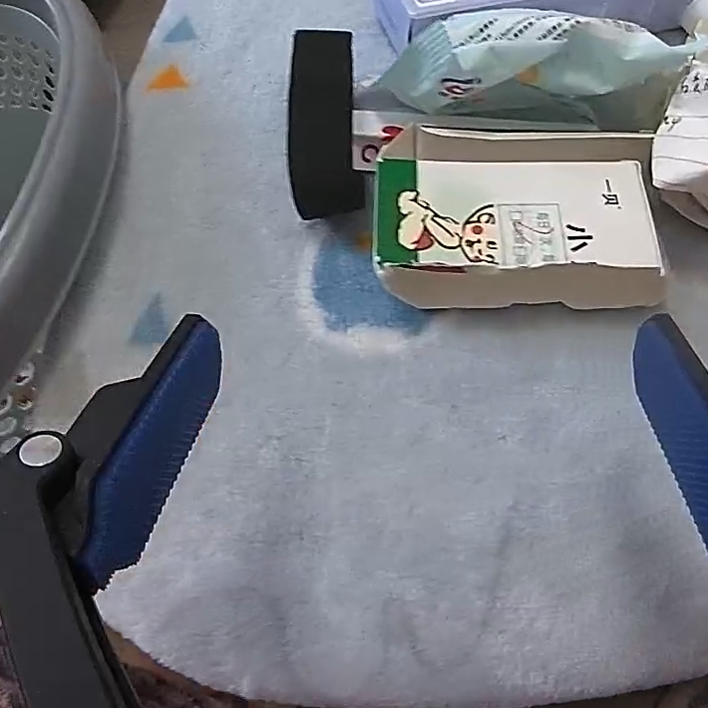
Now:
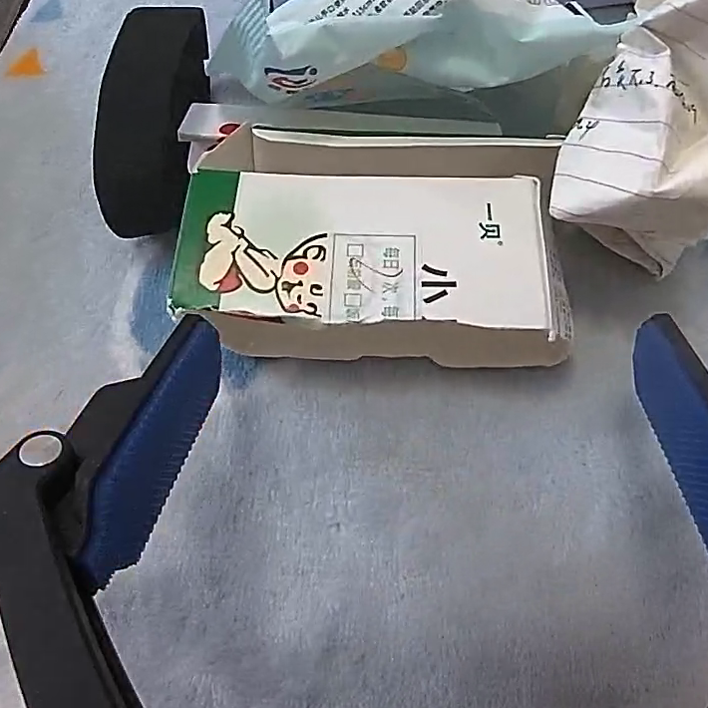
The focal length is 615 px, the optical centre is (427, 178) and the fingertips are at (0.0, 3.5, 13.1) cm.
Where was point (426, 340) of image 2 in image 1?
[568, 284]
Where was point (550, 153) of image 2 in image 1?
[646, 142]
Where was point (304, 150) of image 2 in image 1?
[465, 142]
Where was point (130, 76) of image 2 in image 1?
[309, 87]
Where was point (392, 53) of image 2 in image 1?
[529, 69]
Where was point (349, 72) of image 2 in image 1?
[499, 83]
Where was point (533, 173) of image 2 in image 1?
[635, 157]
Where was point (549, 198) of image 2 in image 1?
[651, 174]
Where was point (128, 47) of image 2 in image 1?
[302, 63]
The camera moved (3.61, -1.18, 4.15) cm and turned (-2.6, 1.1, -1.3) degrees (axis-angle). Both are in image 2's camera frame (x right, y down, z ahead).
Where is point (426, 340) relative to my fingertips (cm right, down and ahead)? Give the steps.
Match in image 1: (568, 284)
Lens distortion: small
Corrected for the turn = (568, 284) rotated by (2.6, -1.1, 1.3) degrees = (553, 258)
Shift in x = 553 − 426 = 127 px
Pixels from centre = 553 − 427 = 126 px
Depth = (focal length × move right − pixels from centre × move ahead) ÷ shift = (615 × 3.61 − 126 × 4.15) ÷ 127 = (2220.15 − 522.9) ÷ 127 = 1697.25 ÷ 127 = 13.4 cm
Right of the camera = (x − centre x) × depth ÷ focal length = (426 − 427) × 13.4 ÷ 615 = 0.0 cm
Down from the camera = (y − centre y) × depth ÷ focal length = (340 − 178) × 13.4 ÷ 615 = 3.5 cm
From the fingertips = (right, down, depth) − fingertips = (0.0, 3.5, 13.4) − (0.0, 3.5, 13.1) = (0.0, 0.0, 0.3) cm
Would closing now pinch that exact spot? yes
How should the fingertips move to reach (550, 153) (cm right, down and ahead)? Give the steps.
Match in image 1: (646, 142)
Lens distortion: too large to triangulate
Estimated depth ≈ 13.9 cm
Right of the camera = (x − centre x) × depth ÷ focal length = (550 − 427) × 13.9 ÷ 615 = 2.8 cm
Down from the camera = (y − centre y) × depth ÷ focal length = (153 − 178) × 13.9 ÷ 615 = -0.6 cm
From the fingertips = (right, down, depth) − fingertips = (2.8, -0.6, 13.9) − (0.0, 3.5, 13.1) = (2.8, -4.1, 0.8) cm
Would closing now pinch that exact spot? no
